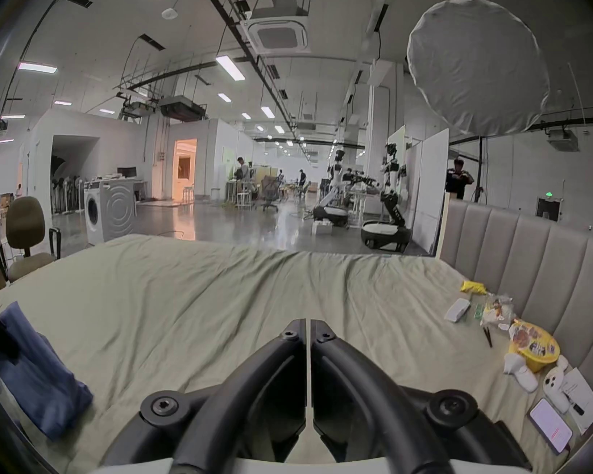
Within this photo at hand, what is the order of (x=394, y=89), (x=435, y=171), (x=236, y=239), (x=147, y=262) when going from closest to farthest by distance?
(x=147, y=262) → (x=435, y=171) → (x=236, y=239) → (x=394, y=89)

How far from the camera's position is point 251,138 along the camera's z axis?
7.410 meters

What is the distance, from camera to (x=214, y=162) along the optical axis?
6450 mm

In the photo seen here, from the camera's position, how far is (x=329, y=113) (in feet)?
22.206

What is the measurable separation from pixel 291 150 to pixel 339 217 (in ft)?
13.222

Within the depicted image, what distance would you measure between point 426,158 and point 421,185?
18.49 inches

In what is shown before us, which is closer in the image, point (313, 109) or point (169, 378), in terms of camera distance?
point (169, 378)

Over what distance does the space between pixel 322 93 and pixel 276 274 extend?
7.635m

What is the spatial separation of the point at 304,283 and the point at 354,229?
11.302 feet

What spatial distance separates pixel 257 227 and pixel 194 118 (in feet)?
17.952

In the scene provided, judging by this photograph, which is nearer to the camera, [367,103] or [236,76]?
[236,76]

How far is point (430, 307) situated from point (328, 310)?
0.336 metres

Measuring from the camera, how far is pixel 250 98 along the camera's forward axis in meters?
6.381

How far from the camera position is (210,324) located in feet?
1.480

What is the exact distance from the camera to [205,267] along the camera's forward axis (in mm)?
761

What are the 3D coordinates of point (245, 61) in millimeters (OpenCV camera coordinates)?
(-1253, -3999, 3492)

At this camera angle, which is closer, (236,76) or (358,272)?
(358,272)

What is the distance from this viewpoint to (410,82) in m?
4.946

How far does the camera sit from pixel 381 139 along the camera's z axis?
17.061 feet

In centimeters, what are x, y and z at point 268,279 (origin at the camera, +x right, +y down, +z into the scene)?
(-10.0, 15.0, 72.4)

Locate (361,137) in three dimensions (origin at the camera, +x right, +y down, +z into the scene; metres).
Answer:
(2.300, -3.559, 6.554)

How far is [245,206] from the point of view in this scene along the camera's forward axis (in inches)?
219.70

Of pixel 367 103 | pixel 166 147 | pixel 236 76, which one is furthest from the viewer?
pixel 166 147
